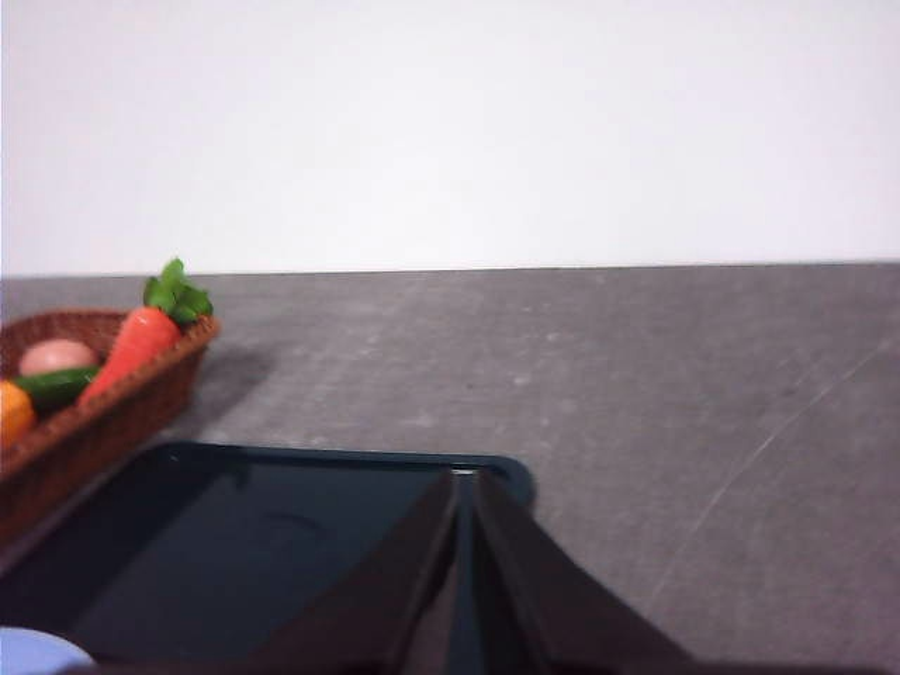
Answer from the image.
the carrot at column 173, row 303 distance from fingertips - 43.0 centimeters
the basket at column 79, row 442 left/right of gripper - left
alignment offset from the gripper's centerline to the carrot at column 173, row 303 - left by 22.0 centimeters / down by 8.1 centimeters
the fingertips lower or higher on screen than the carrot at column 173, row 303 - lower
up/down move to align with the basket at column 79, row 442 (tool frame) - down by 12.7 centimeters
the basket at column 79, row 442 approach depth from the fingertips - 23.1 centimeters
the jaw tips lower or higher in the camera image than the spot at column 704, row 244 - lower
